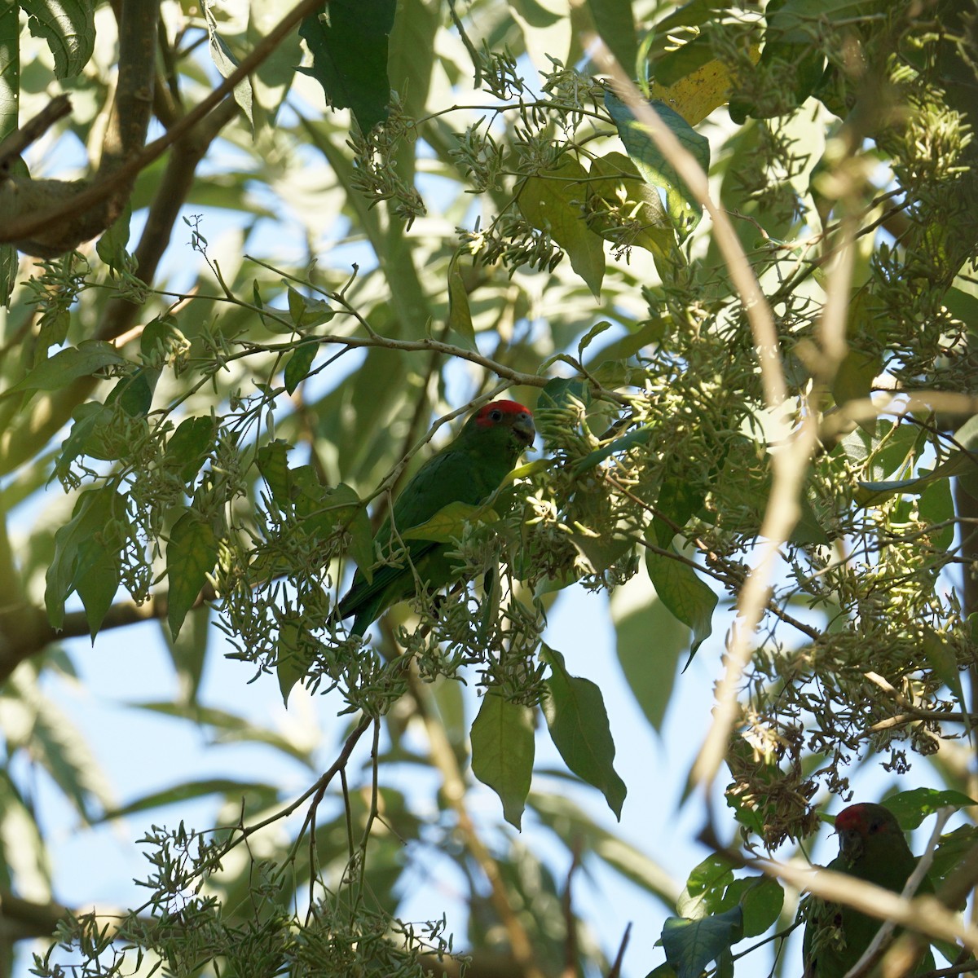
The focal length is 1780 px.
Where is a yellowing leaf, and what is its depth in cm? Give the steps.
Position in the image: (699, 89)
Edges: (667, 104), (759, 55)
Apparent size = sqrt((759 - 667)^2 + (104 - 55)^2) = 104 px
Real size: about 7.8 cm
Distance from the camera = focal length * real size / apparent size = 1780 * 7.8 / 104 = 133.5 cm
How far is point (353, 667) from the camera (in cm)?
123.8
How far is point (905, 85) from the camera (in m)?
1.169
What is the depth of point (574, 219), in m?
1.317
